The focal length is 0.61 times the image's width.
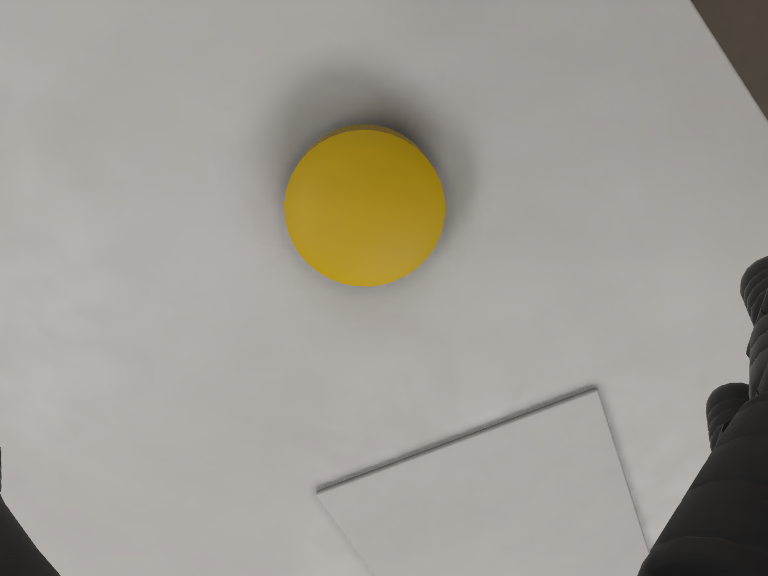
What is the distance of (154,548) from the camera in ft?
1.144

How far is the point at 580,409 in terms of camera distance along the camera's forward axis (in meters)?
0.306

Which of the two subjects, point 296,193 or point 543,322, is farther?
point 543,322

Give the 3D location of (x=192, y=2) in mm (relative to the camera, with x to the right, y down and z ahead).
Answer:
(-82, -123, 206)

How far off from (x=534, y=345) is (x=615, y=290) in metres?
0.055

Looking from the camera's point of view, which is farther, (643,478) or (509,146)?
(643,478)

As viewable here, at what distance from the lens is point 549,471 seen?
1.075 ft

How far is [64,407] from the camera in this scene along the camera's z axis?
0.292m

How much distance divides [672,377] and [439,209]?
0.198 m

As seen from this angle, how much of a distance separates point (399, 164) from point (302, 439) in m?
0.192

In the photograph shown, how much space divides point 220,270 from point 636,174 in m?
0.224

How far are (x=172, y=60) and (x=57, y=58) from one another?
0.050 meters

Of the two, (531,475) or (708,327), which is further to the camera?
(531,475)

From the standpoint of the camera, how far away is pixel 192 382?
0.289m

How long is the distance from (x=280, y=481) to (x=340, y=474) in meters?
0.041

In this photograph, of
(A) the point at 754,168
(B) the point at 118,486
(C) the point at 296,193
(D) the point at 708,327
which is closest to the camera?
(C) the point at 296,193

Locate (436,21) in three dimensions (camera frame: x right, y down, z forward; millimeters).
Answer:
(23, -119, 213)

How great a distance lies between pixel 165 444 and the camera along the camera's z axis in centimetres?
30.8

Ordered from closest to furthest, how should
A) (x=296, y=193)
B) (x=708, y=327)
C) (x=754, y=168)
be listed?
(x=296, y=193) < (x=754, y=168) < (x=708, y=327)

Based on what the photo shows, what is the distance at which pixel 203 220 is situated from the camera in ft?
0.809

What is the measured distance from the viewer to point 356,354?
28.5 cm

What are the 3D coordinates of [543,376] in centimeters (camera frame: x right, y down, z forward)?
(9.9, 5.5, 29.8)

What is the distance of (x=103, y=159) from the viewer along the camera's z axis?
232 millimetres
